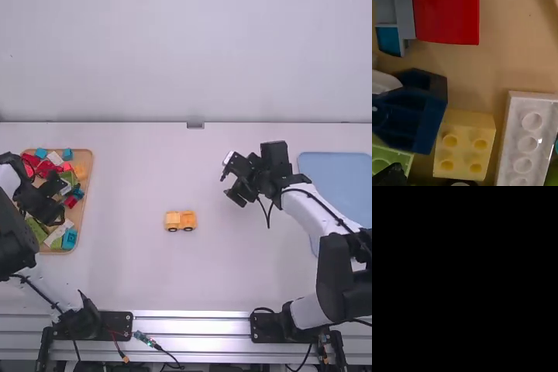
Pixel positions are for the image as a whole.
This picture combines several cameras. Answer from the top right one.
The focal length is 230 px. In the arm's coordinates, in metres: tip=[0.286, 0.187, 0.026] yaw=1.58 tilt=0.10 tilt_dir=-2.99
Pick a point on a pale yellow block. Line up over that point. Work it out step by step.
Pale yellow block: at (464, 144)
Where the gripper would land: (487, 134)
Offset right in the image ~ -0.013 m
Offset up in the image ~ -0.006 m
Image right, in the arm's axes = (cos(yaw), sin(yaw)) = (cos(1.58), sin(1.58)) = (-0.009, 1.000)
Image up, in the arm's axes = (-sin(yaw), cos(yaw)) = (-1.000, -0.009)
Move = offset right * image right + offset up * image up = -0.013 * (-0.009, 1.000) + (-0.006) * (-1.000, -0.009) = (0.006, -0.013) m
Goal = tip + move = (0.286, 0.187) + (0.006, -0.013) = (0.292, 0.174) m
Distance to move = sqrt(0.006**2 + (-0.013)**2) = 0.014 m
Lined up to begin with (within 0.02 m)? 0.014 < 0.02, so yes
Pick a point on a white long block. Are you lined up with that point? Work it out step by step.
White long block: at (527, 153)
Where the gripper would land: (487, 134)
Offset right in the image ~ 0.026 m
Offset up in the image ~ -0.020 m
Image right, in the arm's axes = (cos(yaw), sin(yaw)) = (cos(1.58), sin(1.58)) = (-0.009, 1.000)
Image up, in the arm's axes = (-sin(yaw), cos(yaw)) = (-1.000, -0.009)
Move = offset right * image right + offset up * image up = 0.026 * (-0.009, 1.000) + (-0.020) * (-1.000, -0.009) = (0.020, 0.026) m
Goal = tip + move = (0.286, 0.187) + (0.020, 0.026) = (0.306, 0.213) m
Distance to move = sqrt(0.020**2 + 0.026**2) = 0.033 m
Lined up (within 0.02 m)? 0.033 >= 0.02, so no
